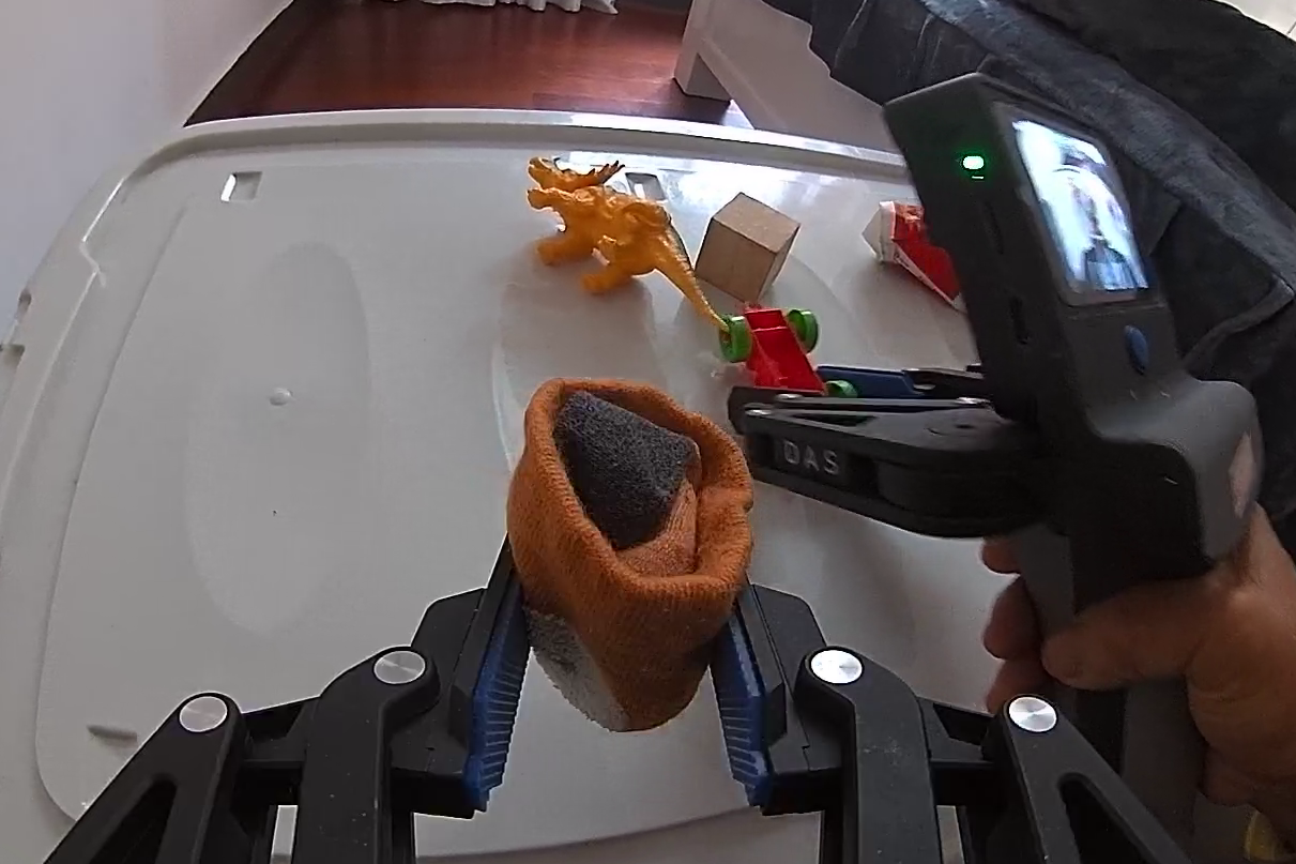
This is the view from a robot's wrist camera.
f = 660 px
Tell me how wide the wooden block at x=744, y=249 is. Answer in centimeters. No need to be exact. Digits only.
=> 4
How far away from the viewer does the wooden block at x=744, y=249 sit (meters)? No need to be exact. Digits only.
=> 0.29
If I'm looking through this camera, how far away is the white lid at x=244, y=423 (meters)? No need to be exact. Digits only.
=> 0.21
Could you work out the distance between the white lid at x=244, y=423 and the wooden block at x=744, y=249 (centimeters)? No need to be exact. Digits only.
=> 22
